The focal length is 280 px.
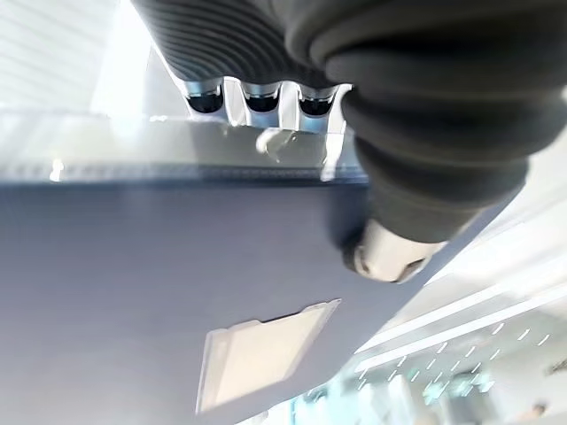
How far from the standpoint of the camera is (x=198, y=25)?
3.04 inches

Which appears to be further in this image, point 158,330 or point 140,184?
point 158,330

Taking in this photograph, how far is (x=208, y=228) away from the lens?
9.5cm

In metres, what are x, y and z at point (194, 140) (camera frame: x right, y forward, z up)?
(-0.029, 0.086, 0.027)

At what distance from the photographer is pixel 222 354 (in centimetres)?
16.3

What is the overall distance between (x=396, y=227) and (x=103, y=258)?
0.09 metres

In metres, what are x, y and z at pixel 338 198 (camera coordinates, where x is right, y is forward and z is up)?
(0.018, 0.103, 0.011)

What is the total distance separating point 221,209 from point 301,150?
3.7 centimetres

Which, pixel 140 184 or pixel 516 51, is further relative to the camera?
pixel 140 184

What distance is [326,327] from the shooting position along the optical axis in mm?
190

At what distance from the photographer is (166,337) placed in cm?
12.7

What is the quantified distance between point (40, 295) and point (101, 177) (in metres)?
0.05

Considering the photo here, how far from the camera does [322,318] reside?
0.18 m

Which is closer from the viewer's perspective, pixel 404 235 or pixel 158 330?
pixel 404 235

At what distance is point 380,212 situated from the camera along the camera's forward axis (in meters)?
0.09

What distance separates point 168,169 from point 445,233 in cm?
8.2

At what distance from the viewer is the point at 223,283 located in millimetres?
124
